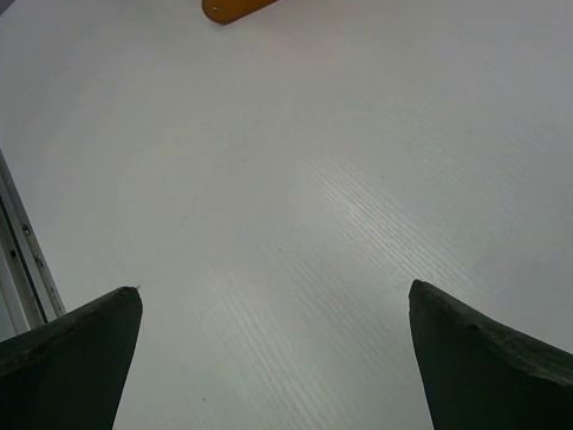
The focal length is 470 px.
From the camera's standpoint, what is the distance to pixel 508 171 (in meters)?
0.307

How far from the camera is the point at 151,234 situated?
417mm

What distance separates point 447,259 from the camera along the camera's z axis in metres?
0.302

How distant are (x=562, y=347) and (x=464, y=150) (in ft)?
0.464

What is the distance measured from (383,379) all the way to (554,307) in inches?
4.32

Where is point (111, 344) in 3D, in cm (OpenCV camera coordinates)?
(-4.7, 3.5, 12.4)

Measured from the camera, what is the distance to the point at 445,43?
0.365 metres

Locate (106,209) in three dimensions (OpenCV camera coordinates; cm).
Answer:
(-17.4, -0.5, 45.4)

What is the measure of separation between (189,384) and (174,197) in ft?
0.540

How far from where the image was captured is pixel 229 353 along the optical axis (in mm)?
341

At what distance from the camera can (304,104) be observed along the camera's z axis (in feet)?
1.315

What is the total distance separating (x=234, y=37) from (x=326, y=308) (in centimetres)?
29.3

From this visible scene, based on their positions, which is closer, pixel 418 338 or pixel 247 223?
pixel 418 338

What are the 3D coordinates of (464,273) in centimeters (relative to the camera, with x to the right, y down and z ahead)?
(11.3, 3.7, 29.4)

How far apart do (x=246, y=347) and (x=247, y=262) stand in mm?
65

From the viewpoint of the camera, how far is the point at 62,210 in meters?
0.482

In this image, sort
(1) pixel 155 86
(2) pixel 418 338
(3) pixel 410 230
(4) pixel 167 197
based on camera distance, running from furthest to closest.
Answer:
(1) pixel 155 86 > (4) pixel 167 197 > (3) pixel 410 230 > (2) pixel 418 338

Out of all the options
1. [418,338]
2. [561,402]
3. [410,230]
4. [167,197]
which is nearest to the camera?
[561,402]

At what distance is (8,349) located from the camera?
9.3 cm

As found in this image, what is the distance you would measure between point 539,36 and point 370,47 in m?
0.126

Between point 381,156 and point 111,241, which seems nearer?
point 381,156

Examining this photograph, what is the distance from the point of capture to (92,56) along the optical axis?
1.849 feet

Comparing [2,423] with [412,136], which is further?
[412,136]
